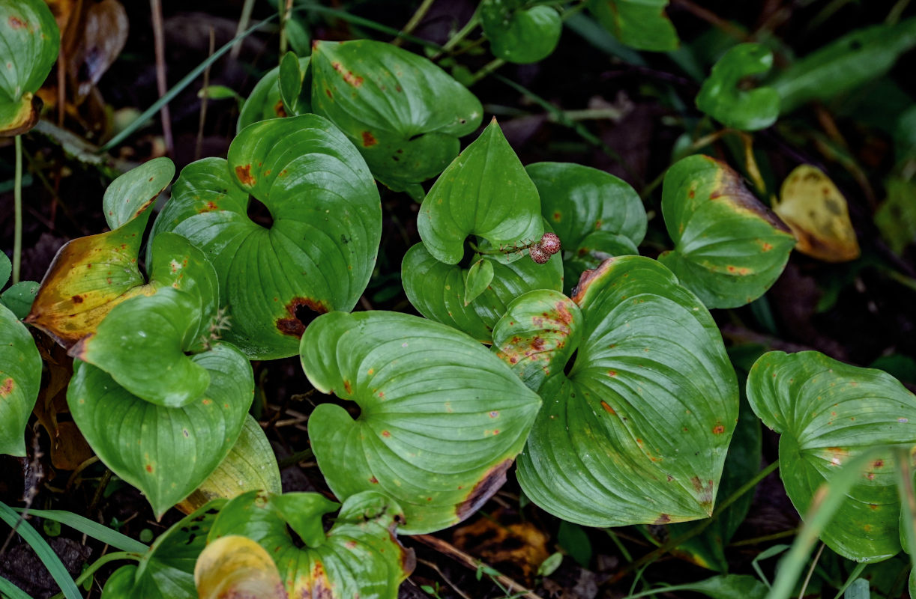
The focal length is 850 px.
Determine whether the leaf with red spots at <622, 397> is narrower than 3 cm.
A: No
B: Yes
A
Which of the slender stem at <19, 214> and the leaf with red spots at <622, 397> is the camera farther from?
A: the slender stem
B: the leaf with red spots
A
What distance is the small green leaflet at <737, 99> from the camera at?
A: 30.8 cm
B: 17.0 cm
C: 9.4 cm
A
Which one is closer up, the blade of grass at <180, 87> or the yellowing leaf at <239, 470>?
A: the yellowing leaf
B: the blade of grass
A
